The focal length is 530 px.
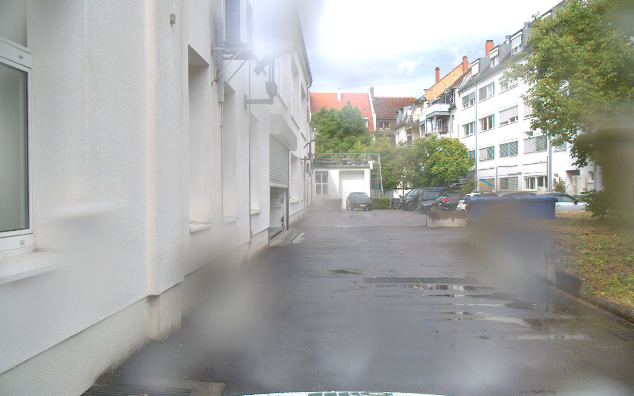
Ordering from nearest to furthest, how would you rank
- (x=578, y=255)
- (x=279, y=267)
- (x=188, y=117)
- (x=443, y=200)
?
1. (x=188, y=117)
2. (x=578, y=255)
3. (x=279, y=267)
4. (x=443, y=200)

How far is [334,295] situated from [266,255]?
18.1ft

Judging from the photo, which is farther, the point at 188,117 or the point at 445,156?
the point at 445,156

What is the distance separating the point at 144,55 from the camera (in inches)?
203

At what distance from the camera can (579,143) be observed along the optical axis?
40.2ft

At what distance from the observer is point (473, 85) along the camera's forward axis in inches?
2298

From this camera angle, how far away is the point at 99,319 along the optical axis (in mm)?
4150

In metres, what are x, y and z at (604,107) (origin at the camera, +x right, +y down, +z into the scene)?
(5.59, -1.64, 10.54)

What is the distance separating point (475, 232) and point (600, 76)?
505 cm

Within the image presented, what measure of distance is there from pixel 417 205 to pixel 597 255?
35.0 metres

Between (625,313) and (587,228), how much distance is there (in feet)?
15.4

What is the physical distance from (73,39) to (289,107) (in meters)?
18.9

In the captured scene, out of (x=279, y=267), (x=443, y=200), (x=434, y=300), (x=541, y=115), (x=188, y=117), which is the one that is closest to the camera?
(x=188, y=117)

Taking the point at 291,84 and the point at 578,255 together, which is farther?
the point at 291,84

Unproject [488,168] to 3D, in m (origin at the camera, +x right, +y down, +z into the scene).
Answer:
(17.01, -2.56, 54.60)

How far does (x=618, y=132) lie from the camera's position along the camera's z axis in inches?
410

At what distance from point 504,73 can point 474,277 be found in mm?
4527

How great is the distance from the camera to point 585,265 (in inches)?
351

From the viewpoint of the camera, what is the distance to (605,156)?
9.74 m

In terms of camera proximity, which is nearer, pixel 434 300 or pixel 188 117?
pixel 188 117

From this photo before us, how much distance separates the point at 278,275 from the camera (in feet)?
34.6

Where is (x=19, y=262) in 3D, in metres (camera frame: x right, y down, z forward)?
(-2.07, 0.44, 3.65)

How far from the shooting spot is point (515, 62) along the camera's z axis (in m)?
12.1
